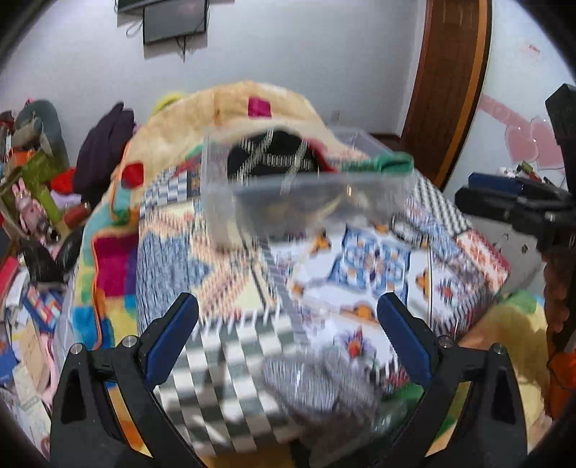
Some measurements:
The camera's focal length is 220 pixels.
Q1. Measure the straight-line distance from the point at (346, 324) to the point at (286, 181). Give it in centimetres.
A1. Looks like 13.3 centimetres.

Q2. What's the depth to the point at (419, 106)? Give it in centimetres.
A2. Somewhere near 162.7 centimetres.

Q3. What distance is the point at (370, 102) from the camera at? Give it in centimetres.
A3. Looks like 170.3 centimetres.

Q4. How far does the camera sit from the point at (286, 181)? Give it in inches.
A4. Roughly 7.3 inches from the viewpoint.

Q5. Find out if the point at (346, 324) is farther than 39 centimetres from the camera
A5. no

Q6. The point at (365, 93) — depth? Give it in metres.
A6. Somewhere near 1.615 metres.

